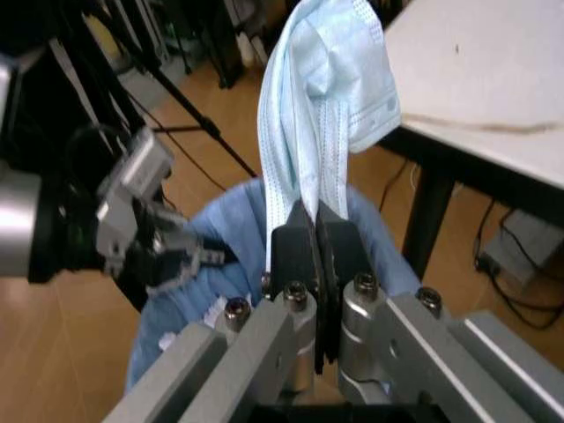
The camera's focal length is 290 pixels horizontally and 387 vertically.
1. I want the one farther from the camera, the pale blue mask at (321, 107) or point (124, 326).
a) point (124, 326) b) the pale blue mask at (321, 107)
a
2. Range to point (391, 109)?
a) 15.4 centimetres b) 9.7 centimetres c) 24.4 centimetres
a
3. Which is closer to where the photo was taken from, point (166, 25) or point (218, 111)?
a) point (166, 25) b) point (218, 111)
b
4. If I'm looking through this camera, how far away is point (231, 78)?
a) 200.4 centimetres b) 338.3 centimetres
a
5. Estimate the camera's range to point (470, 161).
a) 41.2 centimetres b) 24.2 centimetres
b
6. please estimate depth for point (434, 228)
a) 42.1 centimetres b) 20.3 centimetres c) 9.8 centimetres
a
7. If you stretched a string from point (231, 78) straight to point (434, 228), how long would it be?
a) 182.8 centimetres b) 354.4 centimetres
a
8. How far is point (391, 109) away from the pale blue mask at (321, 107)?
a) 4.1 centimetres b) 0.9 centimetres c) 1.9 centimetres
a
